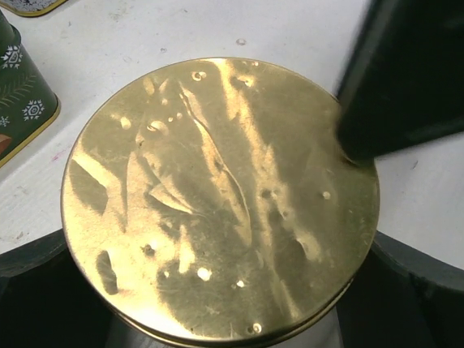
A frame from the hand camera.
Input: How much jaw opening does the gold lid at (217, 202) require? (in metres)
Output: It measures about 0.079 meters.
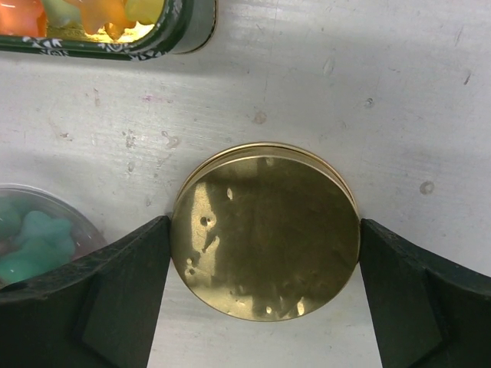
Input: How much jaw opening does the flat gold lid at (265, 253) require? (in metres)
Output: It measures about 0.079 meters.
